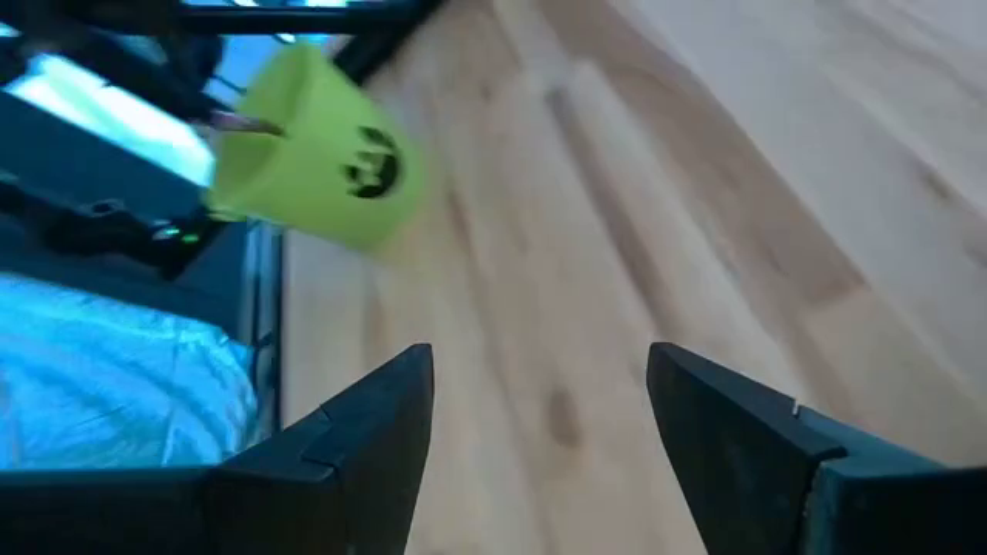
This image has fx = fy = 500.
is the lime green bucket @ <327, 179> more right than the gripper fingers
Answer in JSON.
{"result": false}

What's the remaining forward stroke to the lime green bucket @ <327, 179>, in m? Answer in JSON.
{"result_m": 0.260}

